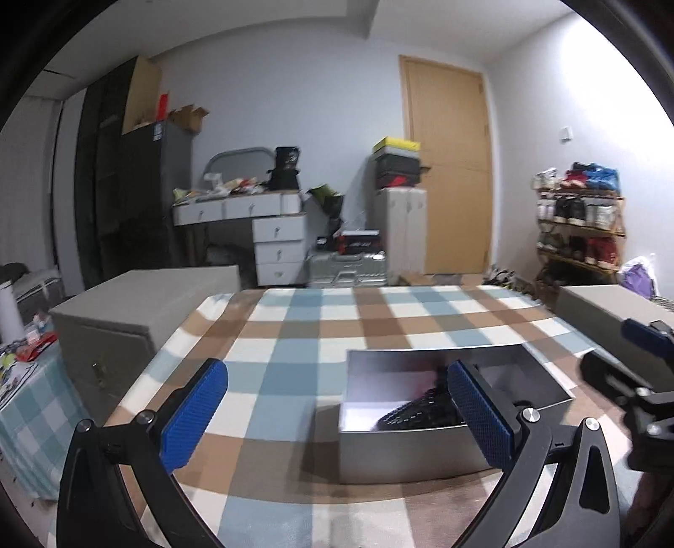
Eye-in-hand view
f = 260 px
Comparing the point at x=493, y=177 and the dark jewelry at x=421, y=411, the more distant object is the point at x=493, y=177.
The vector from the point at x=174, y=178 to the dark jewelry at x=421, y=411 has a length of 2.15m.
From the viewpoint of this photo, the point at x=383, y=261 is 1.50m away.
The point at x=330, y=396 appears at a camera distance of 0.25m.
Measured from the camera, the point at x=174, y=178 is 1.59m away.
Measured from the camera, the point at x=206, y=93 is 1.65m away.
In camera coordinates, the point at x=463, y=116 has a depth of 1.83m.
